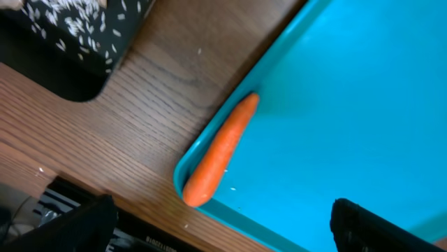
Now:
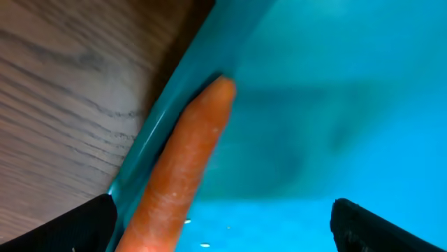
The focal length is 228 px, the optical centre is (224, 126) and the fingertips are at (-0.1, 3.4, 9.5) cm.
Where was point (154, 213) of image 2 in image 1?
[216, 155]
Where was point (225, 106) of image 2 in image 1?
[254, 104]
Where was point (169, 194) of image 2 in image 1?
[225, 145]
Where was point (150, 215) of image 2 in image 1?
[214, 155]
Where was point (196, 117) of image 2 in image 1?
[241, 109]
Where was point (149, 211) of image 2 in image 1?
[214, 153]
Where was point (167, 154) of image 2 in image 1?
[226, 125]
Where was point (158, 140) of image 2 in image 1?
[221, 119]
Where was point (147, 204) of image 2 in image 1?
[213, 150]
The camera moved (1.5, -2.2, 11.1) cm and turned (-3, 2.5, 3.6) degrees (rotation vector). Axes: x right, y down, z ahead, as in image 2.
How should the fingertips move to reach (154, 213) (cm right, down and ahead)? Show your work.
In image 1: (216, 155)
Lens distortion: small
Without the rotation = (216, 155) rotated by (3, -2.5, -3.6) degrees = (208, 144)
Parallax in y = 144 - 213 = -69 px
Pixels from centre = 144 - 126 = 18 px
Depth = (focal length · move down - pixels from centre · move ahead) / parallax = (228 · (-2.2) - 18 · 11.1) / (-69) = (-501.6 - 199.8) / (-69) = -701.4 / (-69) = 10.2 cm
Right of the camera = (x - centre x) · depth / focal length = (154 - 224) · 10.2 / 228 = -3.1 cm
Down from the camera = (y - centre y) · depth / focal length = (213 - 126) · 10.2 / 228 = 3.9 cm
From the fingertips = (right, down, depth) - fingertips = (-3.1, 3.9, 10.2) - (-0.1, 3.4, 9.5) = (-3.0, 0.5, 0.7) cm
Between the fingers? maybe
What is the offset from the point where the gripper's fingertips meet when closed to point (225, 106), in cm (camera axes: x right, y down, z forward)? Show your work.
In image 1: (254, 104)
Lens distortion: small
Without the rotation = (254, 104) rotated by (3, -2.5, -3.6) degrees = (242, 90)
Parallax in x = 242 - 225 = 17 px
Pixels from centre = 242 - 224 = 18 px
Depth = (focal length · move right - pixels from centre · move ahead) / parallax = (228 · 1.5 - 18 · 11.1) / 17 = (342 - 199.8) / 17 = 142.2 / 17 = 8.4 cm
Right of the camera = (x - centre x) · depth / focal length = (225 - 224) · 8.4 / 228 = 0.0 cm
Down from the camera = (y - centre y) · depth / focal length = (106 - 126) · 8.4 / 228 = -0.7 cm
From the fingertips = (right, down, depth) - fingertips = (0.0, -0.7, 8.4) - (-0.1, 3.4, 9.5) = (0.1, -4.1, -1.1) cm
Between the fingers? no
